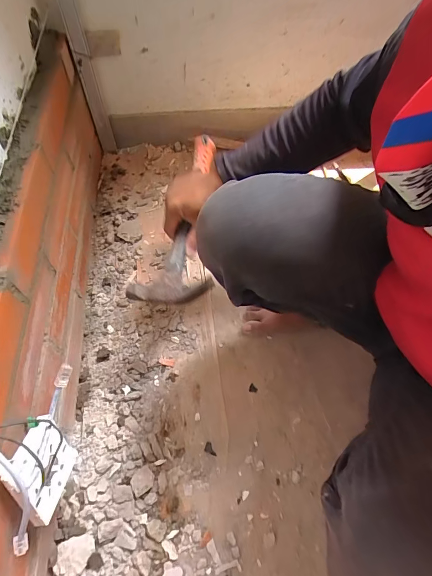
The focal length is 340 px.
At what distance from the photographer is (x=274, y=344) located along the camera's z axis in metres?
0.65

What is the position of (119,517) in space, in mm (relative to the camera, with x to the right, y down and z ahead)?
(-144, 341, 496)

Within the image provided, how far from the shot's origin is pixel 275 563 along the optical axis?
0.49 m

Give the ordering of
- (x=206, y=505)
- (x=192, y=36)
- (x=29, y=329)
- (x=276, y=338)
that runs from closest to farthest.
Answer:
(x=29, y=329)
(x=206, y=505)
(x=276, y=338)
(x=192, y=36)

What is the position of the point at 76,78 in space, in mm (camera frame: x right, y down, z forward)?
(-288, -431, 689)

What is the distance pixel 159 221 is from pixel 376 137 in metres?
0.56

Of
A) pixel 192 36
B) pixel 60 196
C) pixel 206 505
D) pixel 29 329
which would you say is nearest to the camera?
pixel 29 329

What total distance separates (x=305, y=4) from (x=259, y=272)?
0.69m

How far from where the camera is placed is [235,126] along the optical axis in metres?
0.89

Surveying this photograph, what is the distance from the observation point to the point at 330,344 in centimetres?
65.4

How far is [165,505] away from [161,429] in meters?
0.11

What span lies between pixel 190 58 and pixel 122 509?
898mm

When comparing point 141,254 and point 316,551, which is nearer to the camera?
point 316,551

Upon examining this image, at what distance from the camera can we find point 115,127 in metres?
0.84

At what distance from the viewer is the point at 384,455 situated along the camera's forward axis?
0.26 meters

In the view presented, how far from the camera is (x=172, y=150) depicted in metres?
0.90

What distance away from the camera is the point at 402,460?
250 millimetres

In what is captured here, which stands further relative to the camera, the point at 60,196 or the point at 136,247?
the point at 136,247

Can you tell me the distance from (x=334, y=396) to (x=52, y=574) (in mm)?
506

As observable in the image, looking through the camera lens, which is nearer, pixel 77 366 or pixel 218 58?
pixel 77 366

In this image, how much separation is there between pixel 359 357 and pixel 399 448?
16.07 inches

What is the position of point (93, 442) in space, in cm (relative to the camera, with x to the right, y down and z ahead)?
(-20.1, 25.4, 54.9)

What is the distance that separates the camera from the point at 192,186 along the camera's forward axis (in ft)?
1.67
